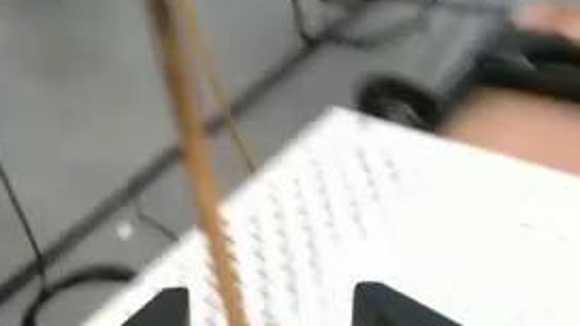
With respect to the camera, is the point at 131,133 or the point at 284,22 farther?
the point at 284,22

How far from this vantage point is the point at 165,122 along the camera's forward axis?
2.230 metres

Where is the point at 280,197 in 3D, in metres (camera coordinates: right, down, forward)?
(-0.006, 0.016, 0.324)

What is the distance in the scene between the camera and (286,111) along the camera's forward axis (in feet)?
7.358

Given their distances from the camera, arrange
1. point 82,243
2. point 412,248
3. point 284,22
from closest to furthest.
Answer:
point 412,248
point 82,243
point 284,22

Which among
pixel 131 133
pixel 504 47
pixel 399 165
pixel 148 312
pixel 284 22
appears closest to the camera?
pixel 148 312

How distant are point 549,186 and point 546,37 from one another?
14.80 inches

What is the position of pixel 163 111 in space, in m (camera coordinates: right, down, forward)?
(-0.429, -0.170, 2.281)

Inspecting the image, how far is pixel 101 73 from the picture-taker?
255.8 cm

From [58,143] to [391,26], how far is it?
1.273m

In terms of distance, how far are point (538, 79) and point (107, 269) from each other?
1315mm

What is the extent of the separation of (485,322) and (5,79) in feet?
8.749

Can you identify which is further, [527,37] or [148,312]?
[527,37]

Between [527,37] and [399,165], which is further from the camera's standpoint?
[527,37]

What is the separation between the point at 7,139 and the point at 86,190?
1.597 feet

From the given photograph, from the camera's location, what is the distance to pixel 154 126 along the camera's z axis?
2216 mm

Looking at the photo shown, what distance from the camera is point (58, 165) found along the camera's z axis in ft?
6.907

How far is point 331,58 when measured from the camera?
2483 mm

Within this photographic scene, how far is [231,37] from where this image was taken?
2700 mm

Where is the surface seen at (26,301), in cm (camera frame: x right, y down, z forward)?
(-65.9, 34.6, 164.4)

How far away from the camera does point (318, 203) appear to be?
319 millimetres

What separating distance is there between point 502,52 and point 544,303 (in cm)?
41.3

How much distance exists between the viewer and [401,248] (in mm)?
291
